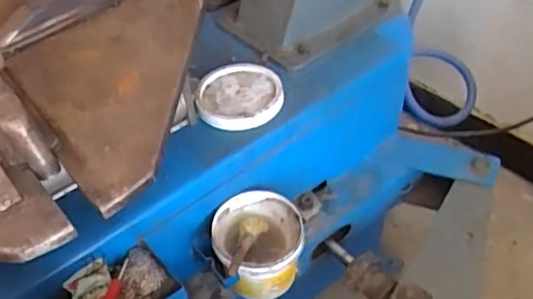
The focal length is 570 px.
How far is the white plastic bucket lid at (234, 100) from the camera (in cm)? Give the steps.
Edge pixels: (195, 97), (284, 97)
Real size ≈ 12.8 cm
Size in pixels = 284 - 195 = 89 px
Distance from the camera = focal length × real size / size in pixels = 570 × 12.8 / 89 = 82.0 cm
